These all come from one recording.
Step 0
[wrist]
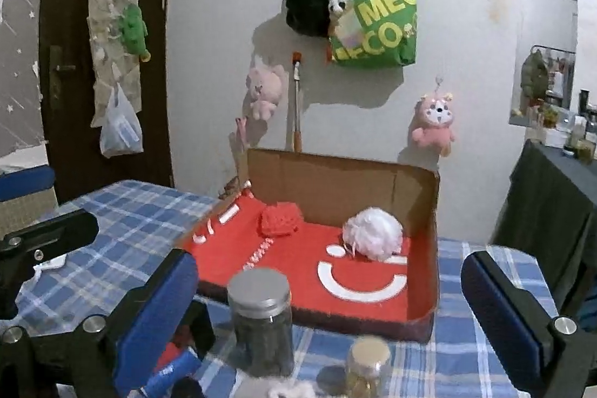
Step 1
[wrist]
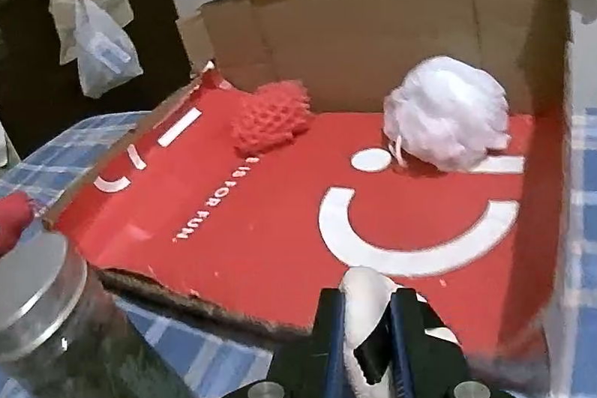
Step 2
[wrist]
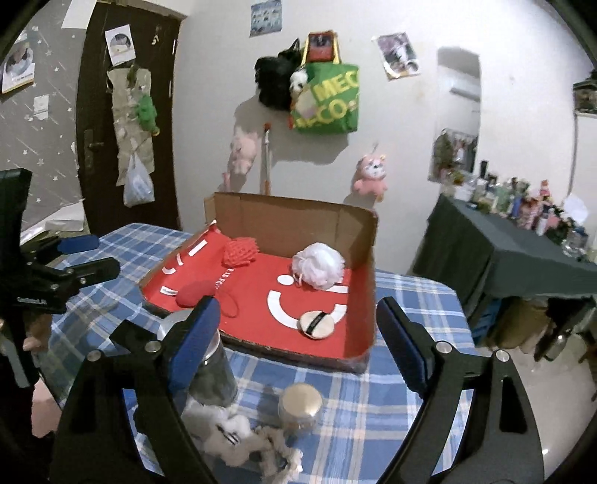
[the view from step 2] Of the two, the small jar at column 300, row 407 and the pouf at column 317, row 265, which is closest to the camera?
Closer: the small jar
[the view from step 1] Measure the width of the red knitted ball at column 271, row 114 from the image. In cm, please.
About 8 centimeters.
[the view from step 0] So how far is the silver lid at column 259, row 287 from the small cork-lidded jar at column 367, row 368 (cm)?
It's about 12 centimeters.
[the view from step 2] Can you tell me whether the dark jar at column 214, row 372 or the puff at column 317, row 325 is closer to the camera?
It's the dark jar.
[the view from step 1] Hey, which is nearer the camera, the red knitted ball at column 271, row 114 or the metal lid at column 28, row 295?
The nearer one is the metal lid.
